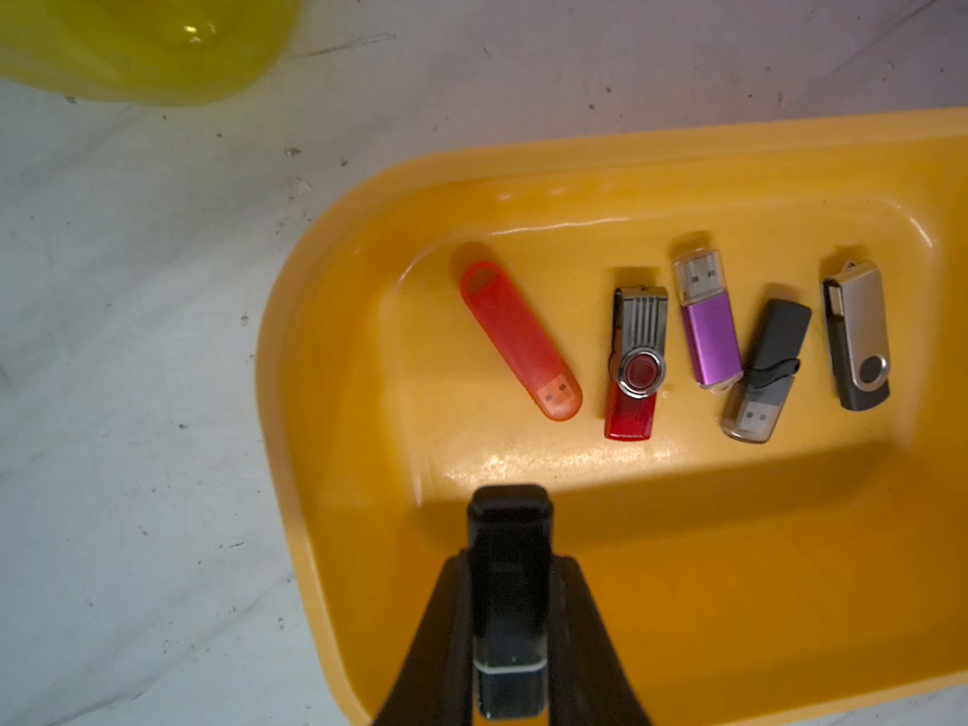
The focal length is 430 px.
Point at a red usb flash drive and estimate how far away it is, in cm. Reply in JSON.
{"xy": [500, 309], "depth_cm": 14.9}
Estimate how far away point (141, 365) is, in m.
0.149
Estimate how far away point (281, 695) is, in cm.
18.9
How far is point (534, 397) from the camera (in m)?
0.158
